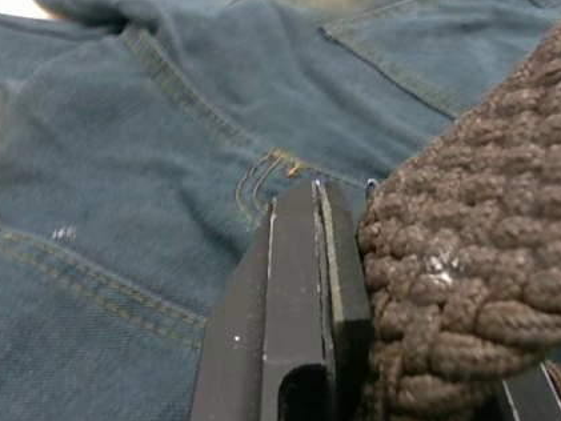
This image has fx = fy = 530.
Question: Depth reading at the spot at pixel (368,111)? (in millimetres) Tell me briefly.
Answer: It's roughly 234 mm from the lens.

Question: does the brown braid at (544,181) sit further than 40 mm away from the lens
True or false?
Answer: True

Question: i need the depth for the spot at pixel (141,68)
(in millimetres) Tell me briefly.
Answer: 248 mm, roughly.

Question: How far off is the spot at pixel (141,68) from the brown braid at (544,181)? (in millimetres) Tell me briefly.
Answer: Roughly 224 mm.

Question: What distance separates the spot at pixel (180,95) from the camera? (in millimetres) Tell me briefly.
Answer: It's roughly 239 mm from the lens.

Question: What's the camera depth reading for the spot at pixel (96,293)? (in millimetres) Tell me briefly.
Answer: Roughly 162 mm.

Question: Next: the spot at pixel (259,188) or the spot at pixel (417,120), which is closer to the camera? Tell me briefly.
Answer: Pretty sure it's the spot at pixel (259,188).

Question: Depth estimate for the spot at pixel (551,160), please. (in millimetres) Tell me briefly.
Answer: 55 mm, roughly.

